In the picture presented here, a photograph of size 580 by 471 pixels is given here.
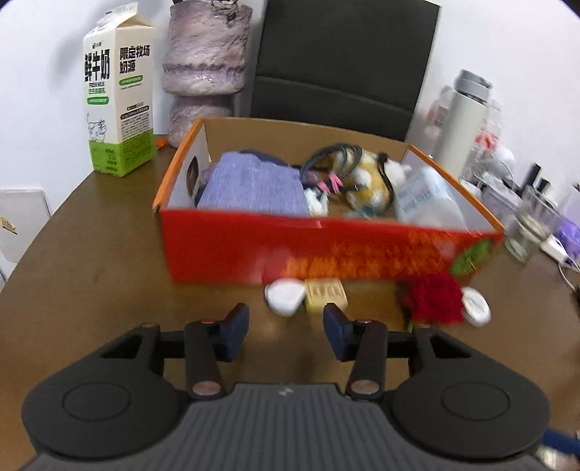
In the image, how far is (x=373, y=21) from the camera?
0.913 feet

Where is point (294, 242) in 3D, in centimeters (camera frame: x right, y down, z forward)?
(0.4, 0.0, 17.9)

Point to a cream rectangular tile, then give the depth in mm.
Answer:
(325, 294), 201 mm

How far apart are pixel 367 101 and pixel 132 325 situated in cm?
40.6

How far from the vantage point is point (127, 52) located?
215mm

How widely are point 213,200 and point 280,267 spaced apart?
0.08 m

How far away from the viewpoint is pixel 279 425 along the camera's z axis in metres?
0.05

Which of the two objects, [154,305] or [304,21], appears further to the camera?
[304,21]

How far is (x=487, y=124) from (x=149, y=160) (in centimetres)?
67.0

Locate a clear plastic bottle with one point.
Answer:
(424,198)

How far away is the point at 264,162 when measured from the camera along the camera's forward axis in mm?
311

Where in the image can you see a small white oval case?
(285,295)

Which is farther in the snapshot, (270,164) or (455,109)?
(455,109)

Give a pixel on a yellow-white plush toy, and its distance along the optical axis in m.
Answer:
(373, 178), 0.292 m

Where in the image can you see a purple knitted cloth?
[254, 187]

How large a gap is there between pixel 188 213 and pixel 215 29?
289 millimetres

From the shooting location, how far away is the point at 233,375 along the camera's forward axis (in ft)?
0.50

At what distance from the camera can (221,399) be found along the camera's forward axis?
55 mm

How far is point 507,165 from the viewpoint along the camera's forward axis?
470mm

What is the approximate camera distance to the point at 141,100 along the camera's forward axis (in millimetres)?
279

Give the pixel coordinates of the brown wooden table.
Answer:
(109, 232)

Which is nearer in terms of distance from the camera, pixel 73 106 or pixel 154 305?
pixel 154 305

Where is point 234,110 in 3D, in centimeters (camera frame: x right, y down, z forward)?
(-9.2, -22.8, 42.1)
